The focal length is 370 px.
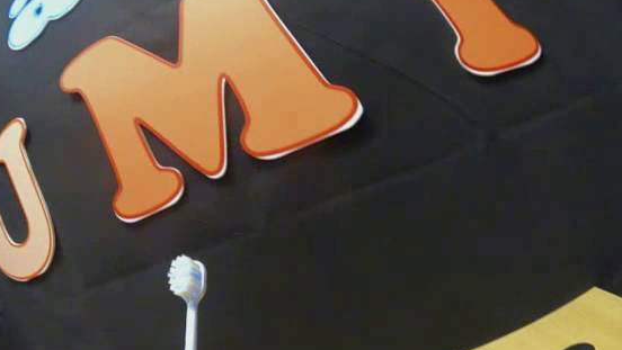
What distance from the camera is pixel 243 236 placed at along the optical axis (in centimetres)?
43.8

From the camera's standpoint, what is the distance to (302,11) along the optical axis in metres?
0.429

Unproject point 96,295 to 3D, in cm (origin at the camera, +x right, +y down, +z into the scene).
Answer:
(-32.5, 21.0, 45.4)

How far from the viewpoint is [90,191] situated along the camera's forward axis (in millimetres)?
457

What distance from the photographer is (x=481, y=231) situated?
42.0 centimetres

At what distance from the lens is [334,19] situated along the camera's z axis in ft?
1.393

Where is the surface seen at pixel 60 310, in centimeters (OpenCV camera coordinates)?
(-41.3, 25.6, 45.9)

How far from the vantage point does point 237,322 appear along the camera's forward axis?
44.1 cm

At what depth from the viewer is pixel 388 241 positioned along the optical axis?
42.8 cm

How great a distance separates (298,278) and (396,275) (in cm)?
12.5

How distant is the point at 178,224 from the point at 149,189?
0.068 metres

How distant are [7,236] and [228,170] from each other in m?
0.462

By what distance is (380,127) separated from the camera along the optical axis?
423 millimetres

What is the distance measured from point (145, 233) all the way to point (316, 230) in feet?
0.761

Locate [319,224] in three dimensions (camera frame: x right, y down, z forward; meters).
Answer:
(0.011, 0.066, 0.432)

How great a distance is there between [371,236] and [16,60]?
2.314 feet

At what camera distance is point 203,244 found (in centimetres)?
44.2

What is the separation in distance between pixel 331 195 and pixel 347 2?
0.922 ft
